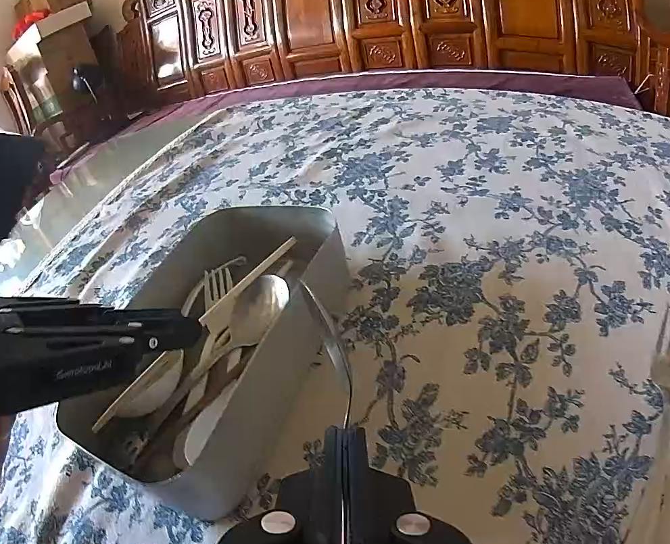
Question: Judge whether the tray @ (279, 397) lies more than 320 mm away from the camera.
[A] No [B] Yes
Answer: [A]

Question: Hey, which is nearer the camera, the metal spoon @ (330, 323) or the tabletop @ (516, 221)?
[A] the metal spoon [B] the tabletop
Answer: [A]

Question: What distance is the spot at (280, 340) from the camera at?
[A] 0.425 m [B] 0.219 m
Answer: [B]

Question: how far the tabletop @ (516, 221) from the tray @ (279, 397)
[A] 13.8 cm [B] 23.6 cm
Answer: [B]

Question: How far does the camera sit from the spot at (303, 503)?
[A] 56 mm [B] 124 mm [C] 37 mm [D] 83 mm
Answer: [D]

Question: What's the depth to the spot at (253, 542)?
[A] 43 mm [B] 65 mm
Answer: [B]

